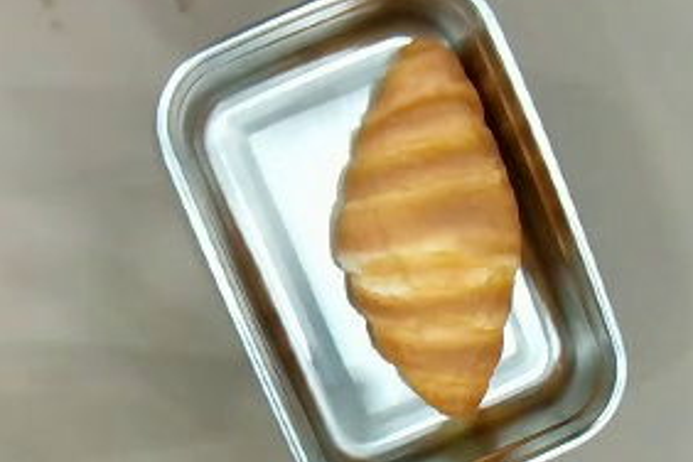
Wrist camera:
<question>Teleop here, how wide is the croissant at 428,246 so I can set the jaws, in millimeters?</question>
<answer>69 millimeters</answer>
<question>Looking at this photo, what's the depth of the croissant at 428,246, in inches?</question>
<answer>12.5 inches</answer>
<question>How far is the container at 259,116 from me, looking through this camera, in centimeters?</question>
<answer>35.6 centimeters</answer>
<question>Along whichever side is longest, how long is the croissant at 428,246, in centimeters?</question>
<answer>11.9 centimeters</answer>
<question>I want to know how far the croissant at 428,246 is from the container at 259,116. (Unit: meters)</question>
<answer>0.092 meters</answer>
